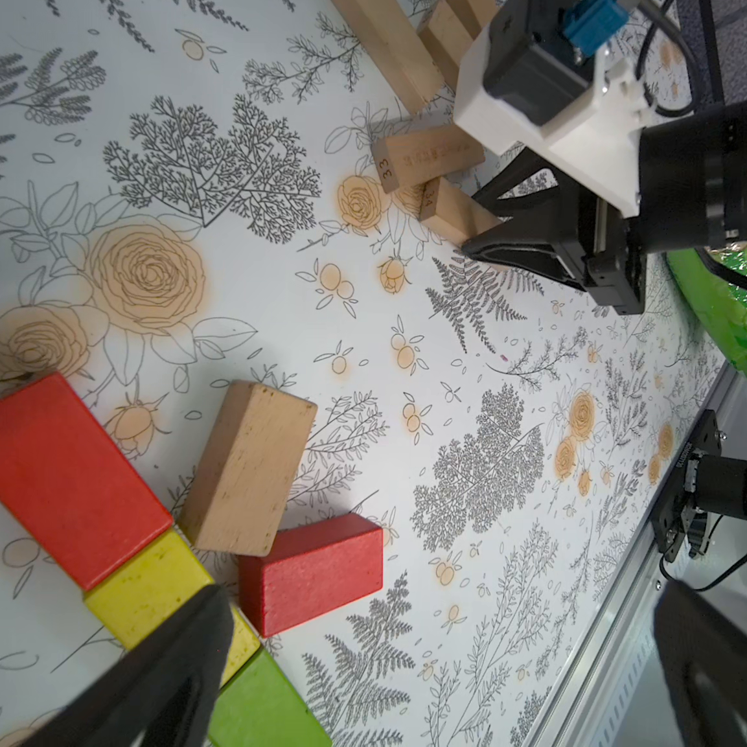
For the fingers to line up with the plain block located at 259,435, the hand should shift 7 cm left.
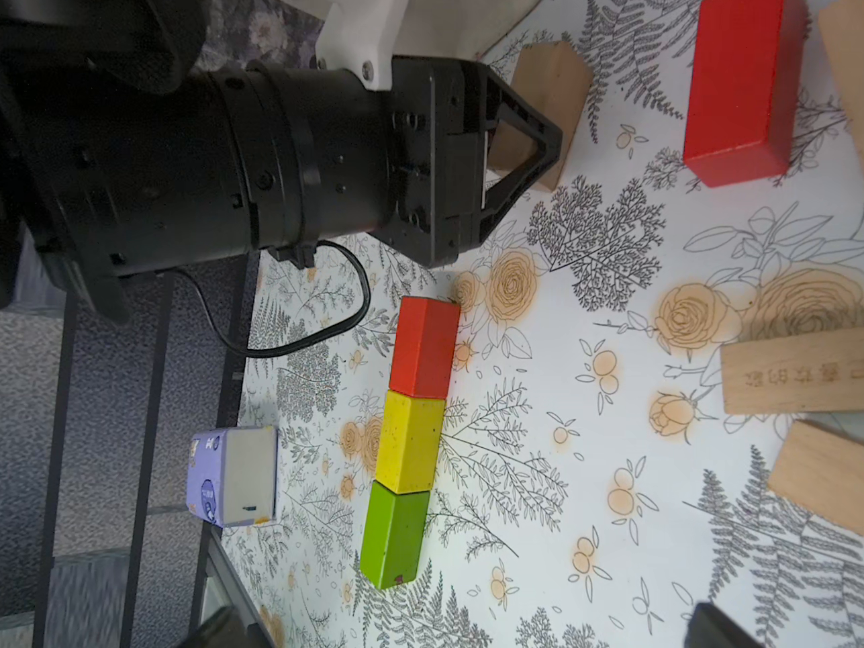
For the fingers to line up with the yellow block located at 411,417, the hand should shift 3 cm left.
